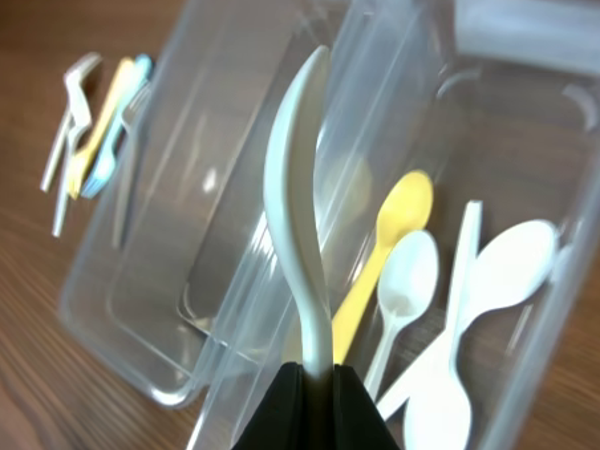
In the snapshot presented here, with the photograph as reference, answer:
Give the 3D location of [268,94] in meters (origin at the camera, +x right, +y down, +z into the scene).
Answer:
(-0.027, -0.113, 0.375)

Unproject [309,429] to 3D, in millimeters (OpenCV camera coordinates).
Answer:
(2, 40, 84)

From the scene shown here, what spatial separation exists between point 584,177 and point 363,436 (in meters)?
0.256

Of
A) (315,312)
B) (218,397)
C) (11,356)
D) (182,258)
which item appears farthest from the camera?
(11,356)

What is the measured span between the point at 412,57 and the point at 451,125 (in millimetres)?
61

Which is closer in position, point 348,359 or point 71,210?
point 348,359

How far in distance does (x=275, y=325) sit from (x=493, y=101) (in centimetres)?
22.0

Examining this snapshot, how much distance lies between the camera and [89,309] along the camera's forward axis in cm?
29.8

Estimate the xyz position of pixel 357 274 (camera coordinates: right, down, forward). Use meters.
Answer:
(0.041, 0.034, 0.299)

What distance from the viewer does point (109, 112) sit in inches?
18.19

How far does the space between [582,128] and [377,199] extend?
0.443ft

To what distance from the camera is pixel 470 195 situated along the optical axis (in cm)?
27.9

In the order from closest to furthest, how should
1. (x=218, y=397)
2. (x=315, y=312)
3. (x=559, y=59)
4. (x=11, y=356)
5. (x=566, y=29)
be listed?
1. (x=315, y=312)
2. (x=566, y=29)
3. (x=559, y=59)
4. (x=218, y=397)
5. (x=11, y=356)

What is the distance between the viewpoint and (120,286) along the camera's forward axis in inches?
12.60

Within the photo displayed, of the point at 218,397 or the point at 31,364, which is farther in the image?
the point at 31,364

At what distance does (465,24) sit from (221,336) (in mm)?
279

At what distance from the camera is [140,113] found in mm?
442

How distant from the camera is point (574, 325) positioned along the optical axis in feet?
0.781

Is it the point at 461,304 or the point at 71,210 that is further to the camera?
the point at 71,210

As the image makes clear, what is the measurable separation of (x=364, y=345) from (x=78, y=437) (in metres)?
0.284

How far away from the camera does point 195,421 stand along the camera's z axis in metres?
0.340

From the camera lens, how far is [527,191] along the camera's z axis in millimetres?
264

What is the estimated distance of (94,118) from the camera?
1.563ft
